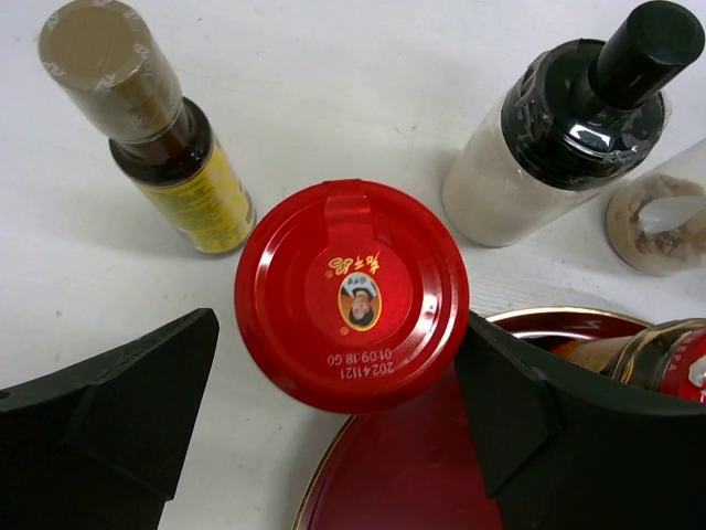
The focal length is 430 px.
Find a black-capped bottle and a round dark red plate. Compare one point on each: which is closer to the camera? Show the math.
Black-capped bottle: at (563, 133), depth ≈ 16.1 cm
Round dark red plate: at (386, 475), depth ≈ 23.3 cm
Depths: 16.1 < 23.3
Answer: black-capped bottle
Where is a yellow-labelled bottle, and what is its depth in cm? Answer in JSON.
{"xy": [177, 166], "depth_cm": 15.0}
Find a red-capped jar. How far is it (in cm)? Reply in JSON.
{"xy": [351, 293], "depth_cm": 11.8}
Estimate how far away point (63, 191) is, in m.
0.254
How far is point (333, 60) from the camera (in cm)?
28.3
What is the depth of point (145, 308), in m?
0.245
